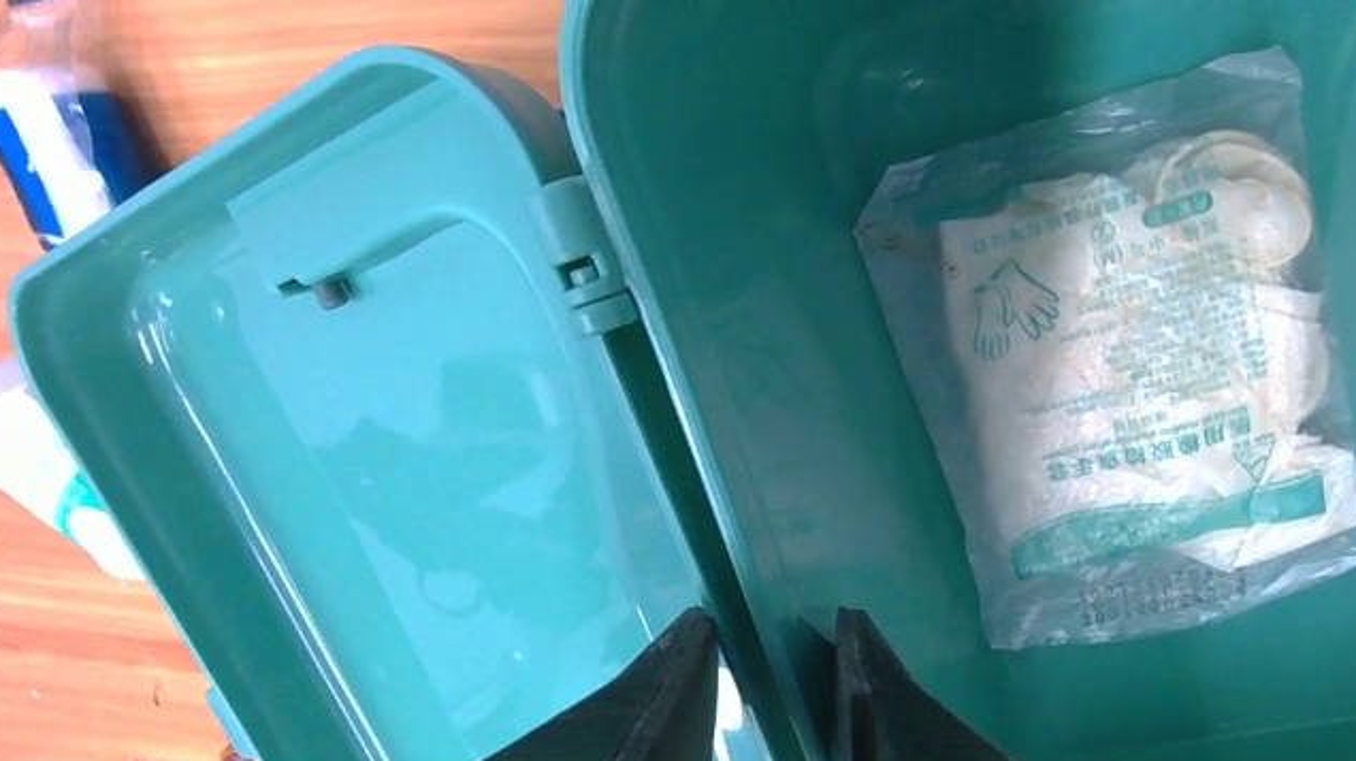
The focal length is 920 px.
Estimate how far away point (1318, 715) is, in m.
0.23
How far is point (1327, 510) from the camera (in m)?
0.20
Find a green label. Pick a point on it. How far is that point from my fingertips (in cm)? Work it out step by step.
Where the fingertips would meet: pixel (775, 627), depth: about 14.9 cm
Green label: pixel (1094, 538), depth: about 21.2 cm
Forward = object depth - fingertip depth = 21.2 - 14.9 = 6.3 cm
Right of the fingertips: about 7.1 cm
Down from the fingertips: about -1.2 cm
Total distance = sqrt(forward^2 + right^2 + down^2) = sqrt(6.3^2 + 7.1^2 + (-1.2)^2) = 9.6 cm
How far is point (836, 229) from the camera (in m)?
0.19
